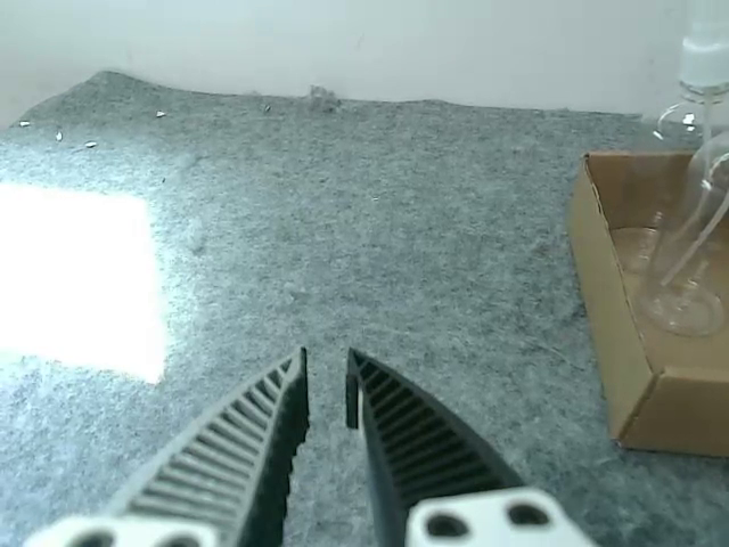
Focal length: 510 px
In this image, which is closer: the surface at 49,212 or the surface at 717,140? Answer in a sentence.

Depth-wise, of the surface at 49,212 and the surface at 717,140, the nearer is the surface at 717,140.

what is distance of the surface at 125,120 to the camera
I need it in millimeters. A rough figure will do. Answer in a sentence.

The distance from the camera to the surface at 125,120 is 484 millimeters.

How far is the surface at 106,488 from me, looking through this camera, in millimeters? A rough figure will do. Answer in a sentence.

The surface at 106,488 has a depth from the camera of 227 millimeters.

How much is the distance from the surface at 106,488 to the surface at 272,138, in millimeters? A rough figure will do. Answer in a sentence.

The distance from the surface at 106,488 to the surface at 272,138 is 303 millimeters.

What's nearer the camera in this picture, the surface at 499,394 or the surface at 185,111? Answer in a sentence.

Of the surface at 499,394 and the surface at 185,111, the lower depth value goes to the surface at 499,394.

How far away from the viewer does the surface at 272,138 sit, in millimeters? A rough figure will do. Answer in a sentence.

The surface at 272,138 lies at roughly 441 millimeters from the camera.

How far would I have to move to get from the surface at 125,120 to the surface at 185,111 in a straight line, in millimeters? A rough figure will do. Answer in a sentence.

As the crow flies, the surface at 125,120 to the surface at 185,111 is 55 millimeters.

